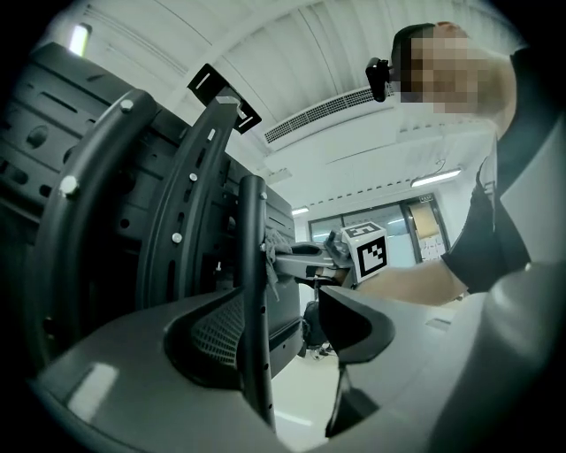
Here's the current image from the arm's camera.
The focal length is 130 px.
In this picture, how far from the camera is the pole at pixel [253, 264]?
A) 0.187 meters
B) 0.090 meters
A
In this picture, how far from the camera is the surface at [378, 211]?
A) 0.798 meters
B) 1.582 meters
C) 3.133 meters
C
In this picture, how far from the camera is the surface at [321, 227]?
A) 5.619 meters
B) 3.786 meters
B
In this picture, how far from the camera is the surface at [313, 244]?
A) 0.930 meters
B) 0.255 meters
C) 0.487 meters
B
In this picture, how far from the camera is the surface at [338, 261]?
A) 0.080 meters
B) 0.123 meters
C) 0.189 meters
C
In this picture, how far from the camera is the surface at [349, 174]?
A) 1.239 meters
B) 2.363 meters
B
